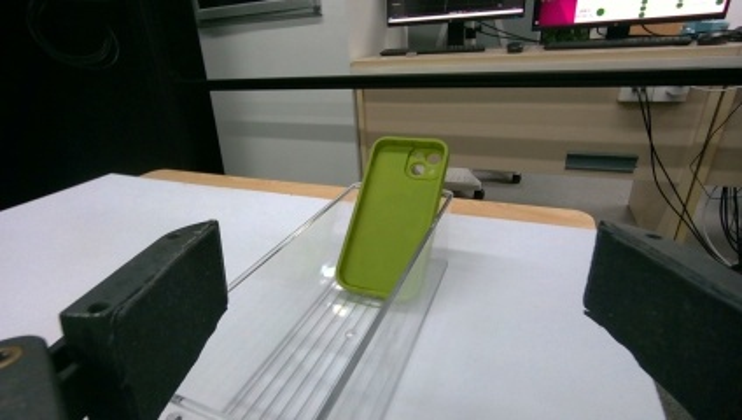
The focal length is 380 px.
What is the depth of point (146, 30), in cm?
139.4
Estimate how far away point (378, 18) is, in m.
1.67
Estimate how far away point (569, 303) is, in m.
0.30
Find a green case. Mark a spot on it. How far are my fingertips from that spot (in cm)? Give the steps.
Where the fingertips would meet: pixel (400, 231), depth: about 11.2 cm
Green case: pixel (398, 203), depth: about 34.9 cm
Forward = object depth - fingertip depth = 34.9 - 11.2 = 23.7 cm
Right of the fingertips: about 1.7 cm
Down from the fingertips: about -1.1 cm
Total distance = sqrt(forward^2 + right^2 + down^2) = sqrt(23.7^2 + 1.7^2 + (-1.1)^2) = 23.8 cm
